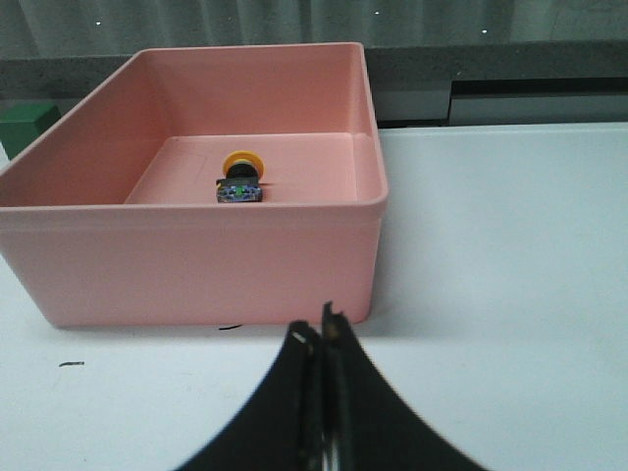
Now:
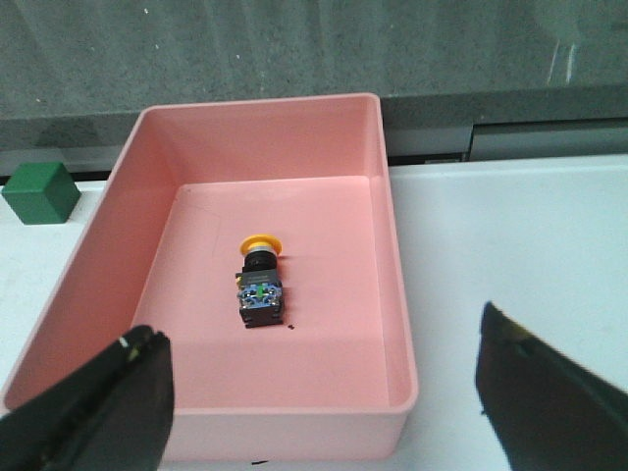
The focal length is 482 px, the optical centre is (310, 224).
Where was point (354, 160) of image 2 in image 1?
[340, 115]
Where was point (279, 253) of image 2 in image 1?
[261, 175]
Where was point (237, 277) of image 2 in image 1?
[218, 183]
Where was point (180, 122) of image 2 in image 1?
[173, 65]
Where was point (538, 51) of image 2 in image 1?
[509, 26]
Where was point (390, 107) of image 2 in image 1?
[373, 59]
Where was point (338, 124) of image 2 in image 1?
[323, 72]
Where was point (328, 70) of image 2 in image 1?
[316, 35]
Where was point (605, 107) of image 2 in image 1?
[572, 66]
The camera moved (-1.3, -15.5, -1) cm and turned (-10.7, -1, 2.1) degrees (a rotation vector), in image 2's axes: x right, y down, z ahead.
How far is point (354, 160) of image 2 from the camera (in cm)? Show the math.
Match in image 1: (340, 115)
Lens distortion: small
Without the rotation = (340, 115) rotated by (10.7, 1, -2.1) degrees = (345, 14)
Parallax in y = 14 - 160 = -146 px
Pixels from centre = 14 - 224 = -210 px
Depth = (focal length * move down - pixels from centre * move ahead) / parallax = (482 * (-15.5) - (-210) * (-1)) / (-146) = (-7471 - 210) / (-146) = -7681 / (-146) = 52.6 cm
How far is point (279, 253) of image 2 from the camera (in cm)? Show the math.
Match in image 1: (261, 175)
Lens distortion: small
Without the rotation = (261, 175) rotated by (10.7, 1, -2.1) degrees = (264, 83)
Parallax in y = 83 - 253 = -170 px
Pixels from centre = 83 - 224 = -141 px
Depth = (focal length * move down - pixels from centre * move ahead) / parallax = (482 * (-15.5) - (-141) * (-1)) / (-170) = (-7471 - 141) / (-170) = -7612 / (-170) = 44.8 cm
